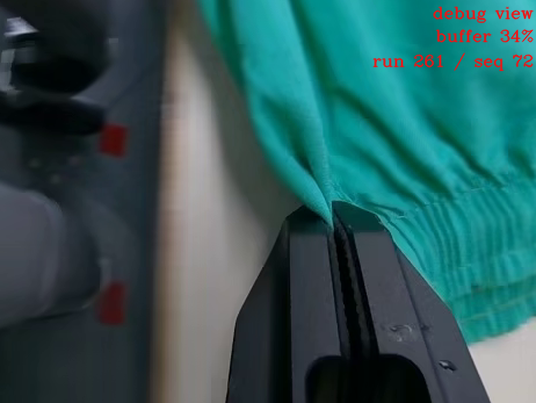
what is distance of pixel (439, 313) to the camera Maybe 6.5 cm.
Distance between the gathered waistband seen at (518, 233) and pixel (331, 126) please Straight line: 5.0 cm.
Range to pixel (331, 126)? 10.5 cm from the camera.
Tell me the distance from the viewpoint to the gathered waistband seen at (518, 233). It's 10.4 cm away.
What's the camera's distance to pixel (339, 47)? 10.5 cm from the camera.
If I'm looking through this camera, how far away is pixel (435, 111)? Roughly 10.8 cm.
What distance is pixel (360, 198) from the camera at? Its depth is about 10.3 cm.
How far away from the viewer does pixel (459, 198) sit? I'd say 10.6 cm.
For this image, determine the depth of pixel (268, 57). It's roughly 9.4 cm from the lens.
